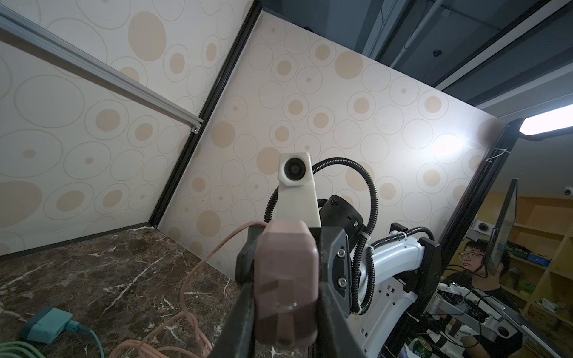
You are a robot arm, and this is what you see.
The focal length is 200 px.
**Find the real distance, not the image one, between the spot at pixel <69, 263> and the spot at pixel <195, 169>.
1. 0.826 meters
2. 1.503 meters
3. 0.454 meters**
3

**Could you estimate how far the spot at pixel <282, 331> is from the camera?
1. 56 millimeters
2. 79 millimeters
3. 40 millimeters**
2

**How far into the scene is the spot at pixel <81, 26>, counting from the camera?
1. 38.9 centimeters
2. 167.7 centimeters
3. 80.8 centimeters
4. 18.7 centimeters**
1

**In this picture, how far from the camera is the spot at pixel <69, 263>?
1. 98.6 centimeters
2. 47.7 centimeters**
2

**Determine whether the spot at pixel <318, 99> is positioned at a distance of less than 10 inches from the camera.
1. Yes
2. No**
2

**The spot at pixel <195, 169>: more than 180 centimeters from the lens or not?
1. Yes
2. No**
2

